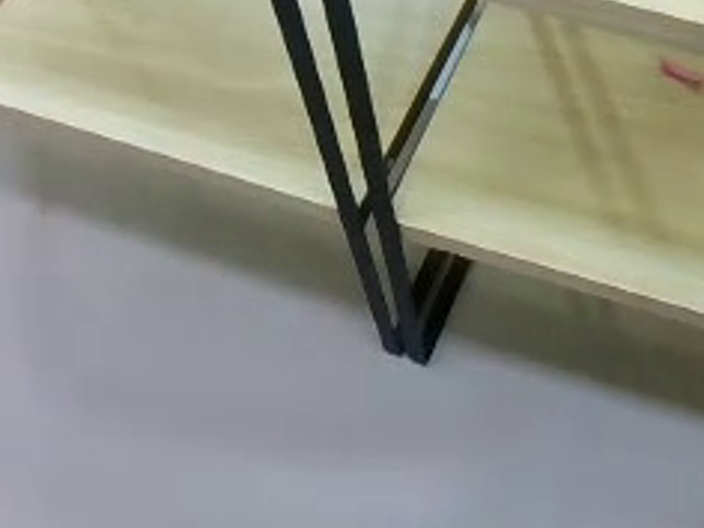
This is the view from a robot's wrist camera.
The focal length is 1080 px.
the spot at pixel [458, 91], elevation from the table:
15.7 centimeters.
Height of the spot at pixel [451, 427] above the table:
0.0 centimeters.
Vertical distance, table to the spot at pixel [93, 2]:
15.9 centimeters.
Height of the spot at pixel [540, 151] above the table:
15.9 centimeters.
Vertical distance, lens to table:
58.7 centimeters.
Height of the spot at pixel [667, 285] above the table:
16.0 centimeters.
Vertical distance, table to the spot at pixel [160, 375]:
0.0 centimeters.
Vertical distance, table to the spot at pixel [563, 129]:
15.9 centimeters.
